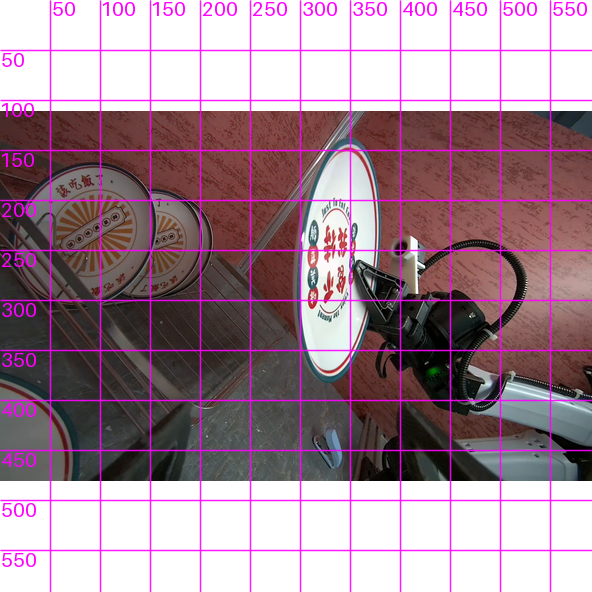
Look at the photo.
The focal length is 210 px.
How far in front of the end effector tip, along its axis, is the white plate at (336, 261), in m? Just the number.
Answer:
0.137
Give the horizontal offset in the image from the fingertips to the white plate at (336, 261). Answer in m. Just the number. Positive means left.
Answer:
-0.045
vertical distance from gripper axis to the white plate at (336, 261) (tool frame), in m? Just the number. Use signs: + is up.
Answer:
0.022
